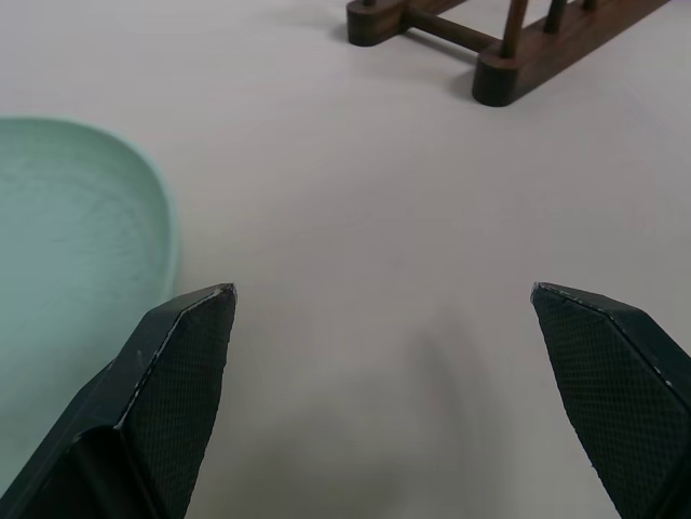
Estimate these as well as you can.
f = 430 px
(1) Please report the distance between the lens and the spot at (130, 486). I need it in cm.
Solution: 6 centimeters
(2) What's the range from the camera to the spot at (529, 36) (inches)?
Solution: 9 inches
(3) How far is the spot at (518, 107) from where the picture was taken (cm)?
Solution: 22 centimeters
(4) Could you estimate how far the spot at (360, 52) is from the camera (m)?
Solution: 0.26 meters
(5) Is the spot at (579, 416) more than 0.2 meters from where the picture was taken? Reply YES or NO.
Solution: NO
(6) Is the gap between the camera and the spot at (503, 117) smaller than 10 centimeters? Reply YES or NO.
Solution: NO
